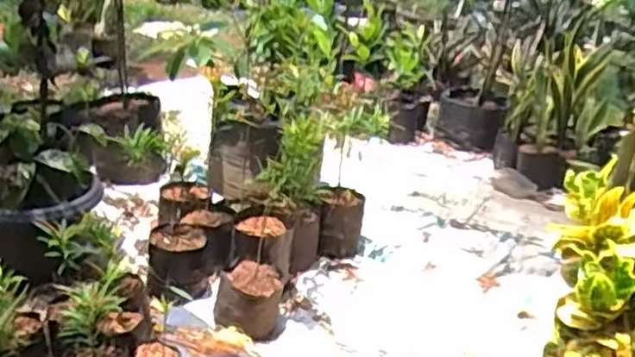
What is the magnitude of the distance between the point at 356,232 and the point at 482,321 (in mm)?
472

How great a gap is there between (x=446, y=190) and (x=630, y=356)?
73.76 inches

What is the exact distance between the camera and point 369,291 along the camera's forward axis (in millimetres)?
1849

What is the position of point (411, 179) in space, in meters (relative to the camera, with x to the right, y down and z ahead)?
(0.360, 0.005, 2.578)

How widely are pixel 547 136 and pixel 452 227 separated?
2.219 ft

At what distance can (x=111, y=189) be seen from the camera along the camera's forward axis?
2.328 m

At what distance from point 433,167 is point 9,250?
1.620 m

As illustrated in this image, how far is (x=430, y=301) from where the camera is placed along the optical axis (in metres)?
1.818

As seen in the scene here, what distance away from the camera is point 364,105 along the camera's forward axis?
1.906 metres

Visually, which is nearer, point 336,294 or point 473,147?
point 336,294

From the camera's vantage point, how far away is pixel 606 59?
8.573 feet

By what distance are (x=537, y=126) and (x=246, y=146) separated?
1226 mm

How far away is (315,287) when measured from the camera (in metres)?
1.838

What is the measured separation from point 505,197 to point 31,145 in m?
1.581

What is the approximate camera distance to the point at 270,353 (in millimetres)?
1580

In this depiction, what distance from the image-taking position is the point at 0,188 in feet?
5.334

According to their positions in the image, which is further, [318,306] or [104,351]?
[318,306]

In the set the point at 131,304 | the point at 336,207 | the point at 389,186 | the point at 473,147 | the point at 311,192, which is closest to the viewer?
the point at 131,304

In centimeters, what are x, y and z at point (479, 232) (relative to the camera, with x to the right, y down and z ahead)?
(52.3, 17.4, 216.9)

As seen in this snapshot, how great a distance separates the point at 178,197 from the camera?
1931mm

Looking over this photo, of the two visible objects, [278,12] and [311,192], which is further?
[278,12]

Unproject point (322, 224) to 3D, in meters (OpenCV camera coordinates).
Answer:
(0.014, 0.133, 1.928)

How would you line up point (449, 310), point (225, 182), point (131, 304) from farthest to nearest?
point (225, 182) > point (449, 310) > point (131, 304)
